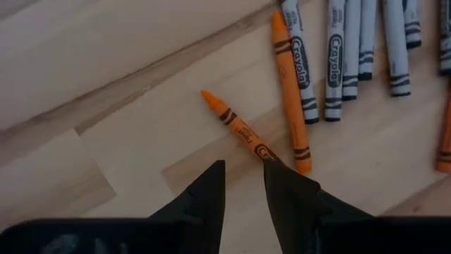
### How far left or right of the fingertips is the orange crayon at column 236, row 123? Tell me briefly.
Close to 0.5 cm to the left.

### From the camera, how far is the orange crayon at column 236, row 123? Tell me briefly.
About 13.2 cm.

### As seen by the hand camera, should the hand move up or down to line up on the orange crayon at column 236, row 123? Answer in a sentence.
Move the hand up.

